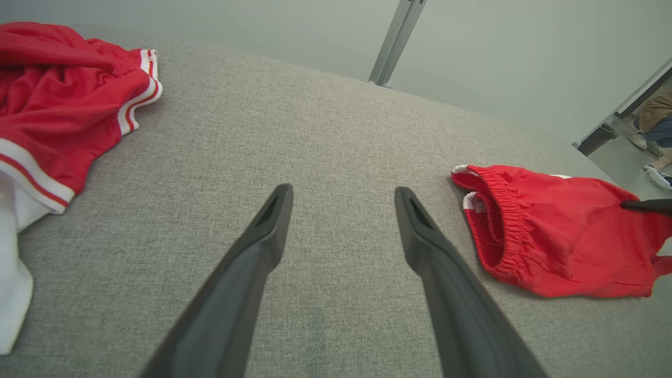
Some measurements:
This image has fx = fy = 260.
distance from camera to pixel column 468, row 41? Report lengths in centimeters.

70.0 cm

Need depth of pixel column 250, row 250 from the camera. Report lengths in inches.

2.8 in

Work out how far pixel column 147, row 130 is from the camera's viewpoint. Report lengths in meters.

0.207 m

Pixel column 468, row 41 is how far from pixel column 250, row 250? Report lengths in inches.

33.4 in

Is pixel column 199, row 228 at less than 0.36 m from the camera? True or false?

true

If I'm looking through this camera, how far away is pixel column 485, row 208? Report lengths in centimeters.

24.5 cm

